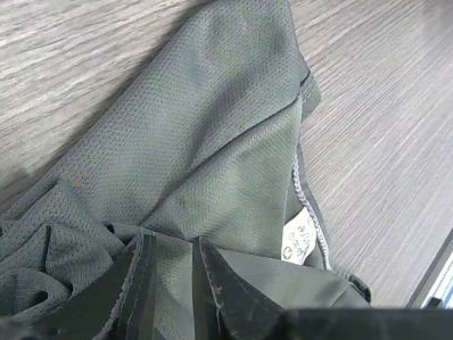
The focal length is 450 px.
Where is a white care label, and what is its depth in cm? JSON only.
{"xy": [298, 233], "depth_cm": 22.8}
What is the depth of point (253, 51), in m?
0.166
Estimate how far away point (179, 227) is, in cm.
16.3
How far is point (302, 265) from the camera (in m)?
0.239
